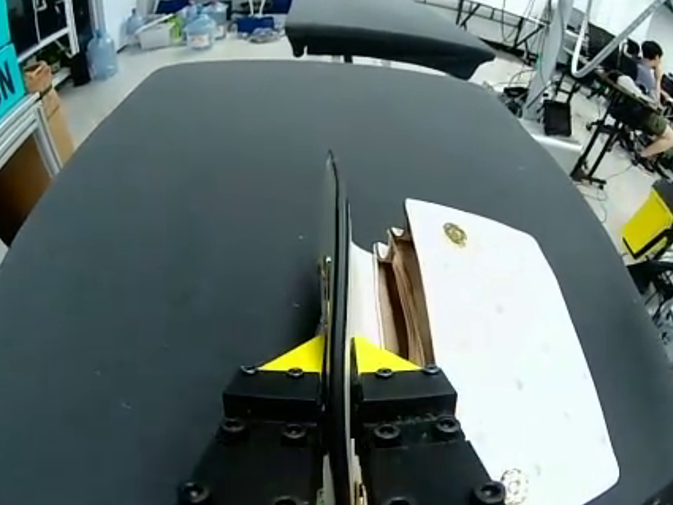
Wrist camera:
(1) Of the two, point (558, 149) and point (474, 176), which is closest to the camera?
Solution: Point (474, 176)
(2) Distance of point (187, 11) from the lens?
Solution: Approx. 105.8 in
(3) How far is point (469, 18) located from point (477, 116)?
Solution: Approx. 180.1 in
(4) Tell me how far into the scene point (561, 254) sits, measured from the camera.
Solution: Approx. 11.8 in
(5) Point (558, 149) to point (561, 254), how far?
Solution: Approx. 63.0 in
